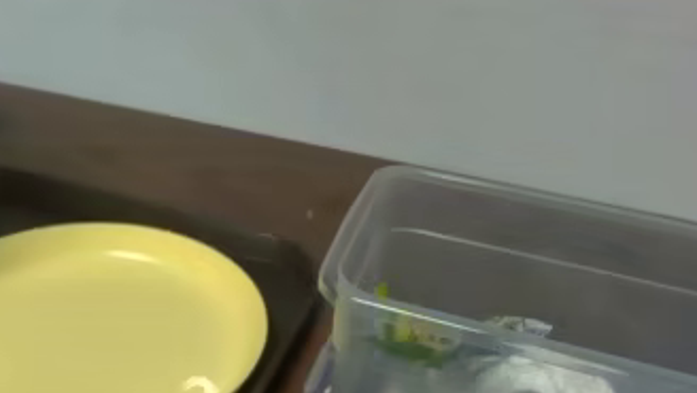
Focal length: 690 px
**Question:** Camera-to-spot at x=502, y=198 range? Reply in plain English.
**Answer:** It's roughly 34.5 cm from the lens.

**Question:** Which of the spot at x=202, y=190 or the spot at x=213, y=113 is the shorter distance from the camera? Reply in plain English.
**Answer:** The spot at x=202, y=190, it seems.

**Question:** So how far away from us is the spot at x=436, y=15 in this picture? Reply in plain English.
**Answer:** Somewhere near 57.5 cm.

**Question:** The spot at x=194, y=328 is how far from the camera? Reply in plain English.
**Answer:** The spot at x=194, y=328 sits about 36.9 cm away.

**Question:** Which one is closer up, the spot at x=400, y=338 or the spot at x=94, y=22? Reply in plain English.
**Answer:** The spot at x=400, y=338 is closer.

